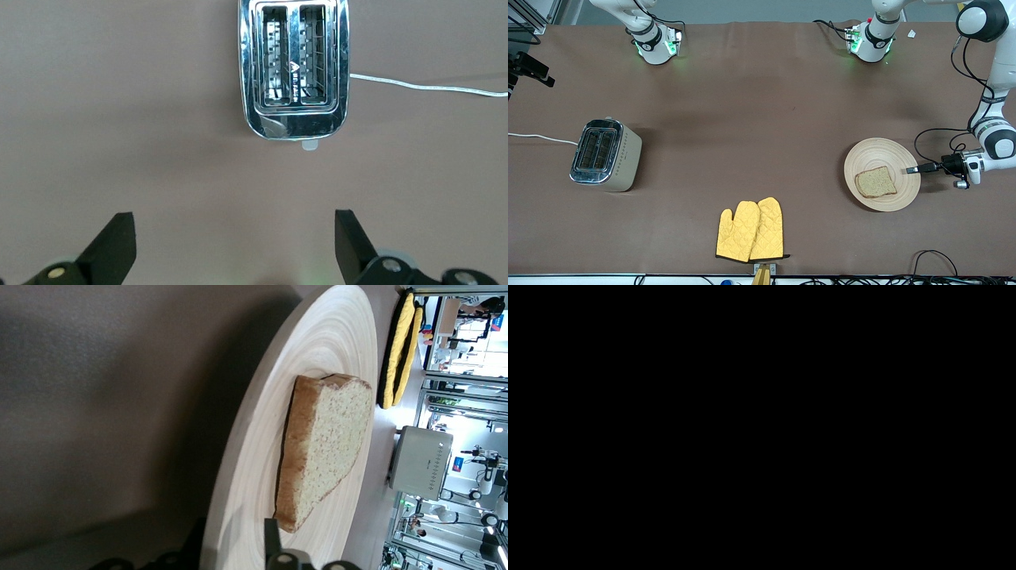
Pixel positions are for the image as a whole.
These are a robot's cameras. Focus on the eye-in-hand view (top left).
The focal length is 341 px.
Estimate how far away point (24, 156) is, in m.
0.691
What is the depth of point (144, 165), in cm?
69.3
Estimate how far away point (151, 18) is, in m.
0.648
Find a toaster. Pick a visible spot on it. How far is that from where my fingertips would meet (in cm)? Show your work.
Where the fingertips would meet: at (235, 217), depth ~ 16.4 cm
Toaster: at (294, 53), depth ~ 48.4 cm
Ahead = object depth - fingertip depth = 48.4 - 16.4 = 32.0 cm
Right of the fingertips ~ 6.3 cm
Down from the fingertips ~ -11.6 cm
Distance = sqrt(ahead**2 + right**2 + down**2) = sqrt(32.0**2 + 6.3**2 + (-11.6)**2) = 34.6 cm
